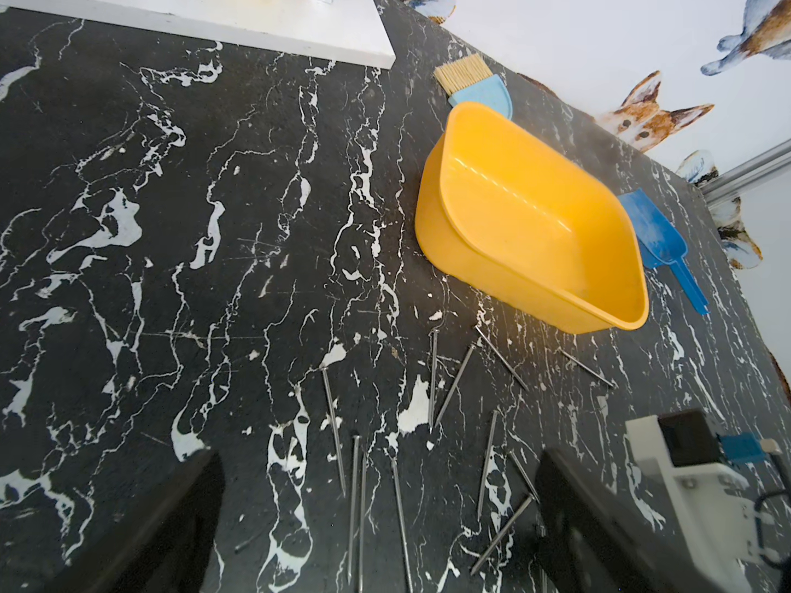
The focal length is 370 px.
(1) What is the distance that the fingertips are from the yellow-orange storage box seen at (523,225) in cm?
Solution: around 36.6 centimeters
